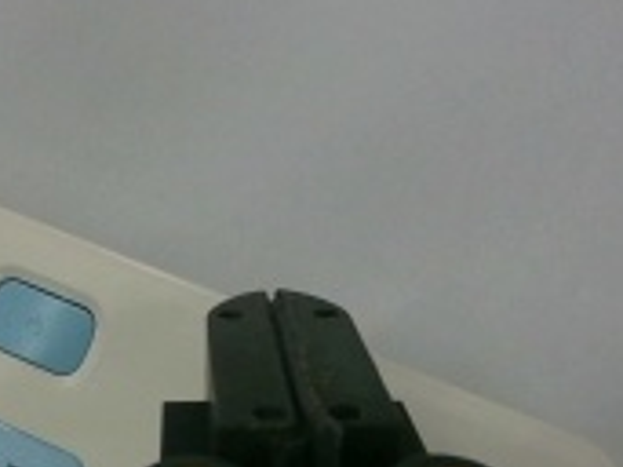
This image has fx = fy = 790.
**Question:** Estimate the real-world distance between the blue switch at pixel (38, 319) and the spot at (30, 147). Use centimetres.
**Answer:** The blue switch at pixel (38, 319) and the spot at (30, 147) are 5.2 cm apart.

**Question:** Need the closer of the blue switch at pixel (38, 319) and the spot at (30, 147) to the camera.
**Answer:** Weighing the blue switch at pixel (38, 319) against the spot at (30, 147) for camera distance, the nearer is the blue switch at pixel (38, 319).

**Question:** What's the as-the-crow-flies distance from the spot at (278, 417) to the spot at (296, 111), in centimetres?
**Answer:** The straight-line distance between the spot at (278, 417) and the spot at (296, 111) is 9.3 cm.

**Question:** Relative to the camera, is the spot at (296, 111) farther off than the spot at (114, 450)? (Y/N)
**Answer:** Y

